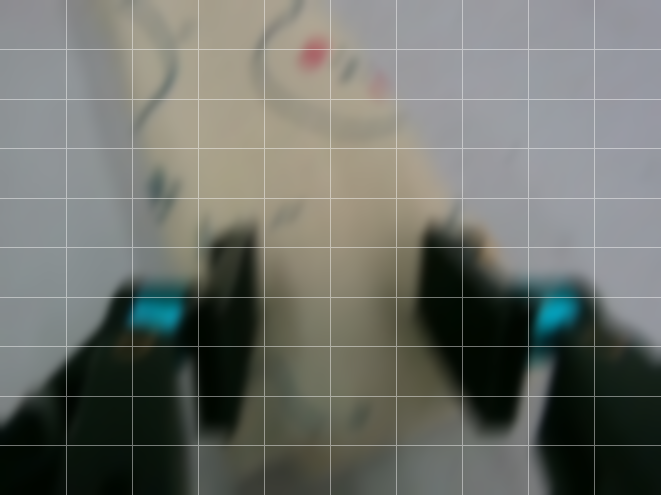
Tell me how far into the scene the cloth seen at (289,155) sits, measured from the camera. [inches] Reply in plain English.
4.9 in, roughly.
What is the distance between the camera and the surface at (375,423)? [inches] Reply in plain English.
It's roughly 4.1 in from the lens.
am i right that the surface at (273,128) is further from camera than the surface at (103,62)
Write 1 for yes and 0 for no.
0
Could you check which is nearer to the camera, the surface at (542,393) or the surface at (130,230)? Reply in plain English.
The surface at (542,393).
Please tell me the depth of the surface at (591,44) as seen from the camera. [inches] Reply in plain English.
That's 6.4 in.
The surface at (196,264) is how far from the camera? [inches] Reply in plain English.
Approximately 4.1 in.
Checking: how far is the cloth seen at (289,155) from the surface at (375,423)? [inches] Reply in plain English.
Around 2.8 in.
